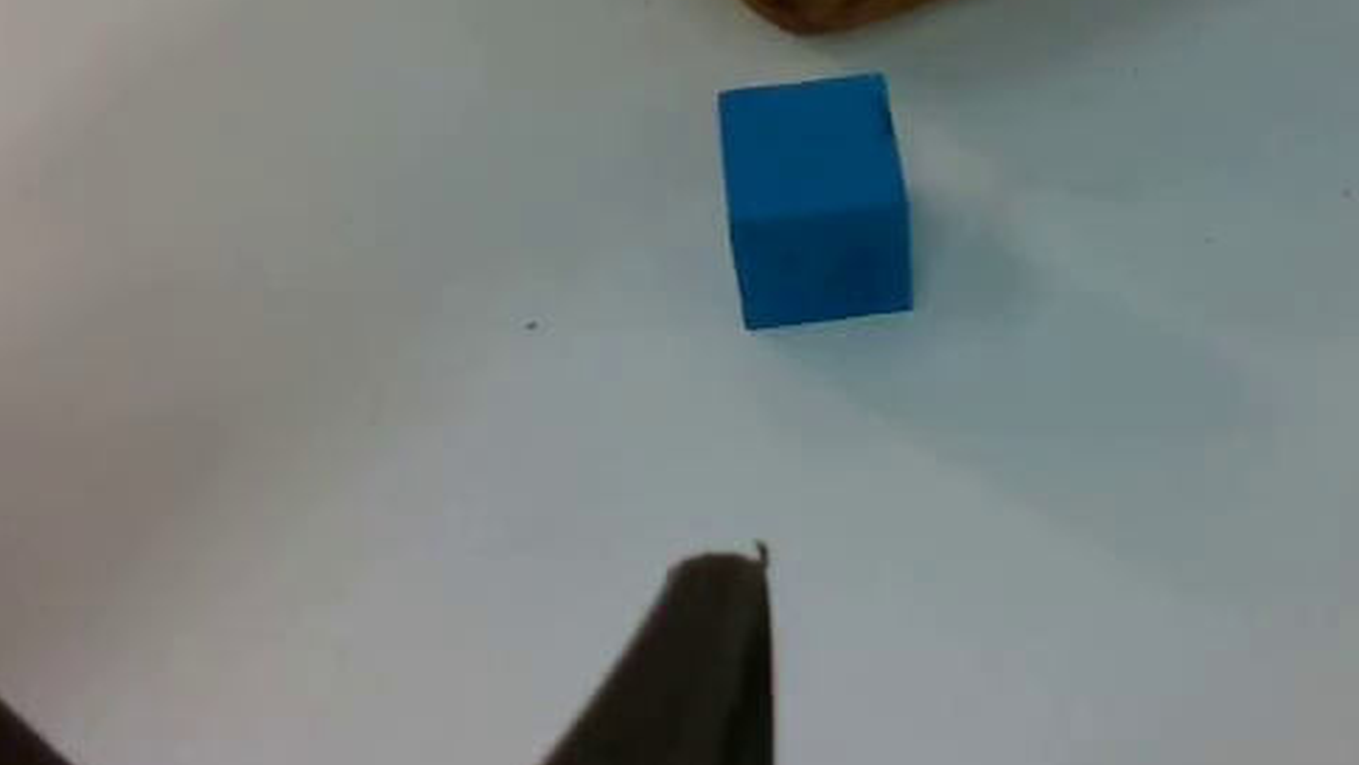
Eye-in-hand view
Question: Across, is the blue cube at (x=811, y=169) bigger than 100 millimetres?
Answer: No.

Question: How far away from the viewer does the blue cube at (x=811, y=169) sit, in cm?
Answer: 45.8 centimetres.

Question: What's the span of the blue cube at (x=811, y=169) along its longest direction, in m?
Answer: 0.066 metres.

